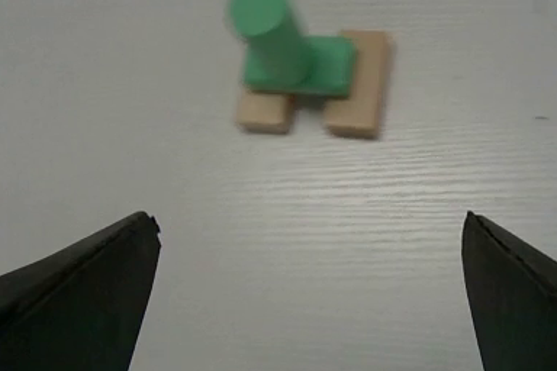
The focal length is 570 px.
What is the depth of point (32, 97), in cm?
37.7
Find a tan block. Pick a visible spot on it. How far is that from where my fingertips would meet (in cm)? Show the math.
Where the fingertips would meet: at (308, 228), depth ≈ 14.9 cm
Tan block: at (356, 116), depth ≈ 31.3 cm
Forward = object depth − fingertip depth = 31.3 − 14.9 = 16.4 cm
Right of the fingertips ≈ 1.9 cm
Down from the fingertips ≈ -4.3 cm
Total distance = √(forward² + right² + down²) = √(16.4² + 1.9² + (-4.3)²) = 17.1 cm
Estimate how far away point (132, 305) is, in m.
0.131
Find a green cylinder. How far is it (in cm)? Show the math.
Position in the image: (263, 18)
Edge pixels: (249, 44), (297, 20)
Apparent span = √((297 − 249)² + (44 − 20)²) = 54 px
Real span ≈ 2.5 cm
Depth = focal length × real span ÷ apparent span = 570 × 2.5 ÷ 54 = 26.4 cm
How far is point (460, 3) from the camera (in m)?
0.333
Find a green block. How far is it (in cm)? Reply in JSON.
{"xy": [334, 51], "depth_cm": 31.0}
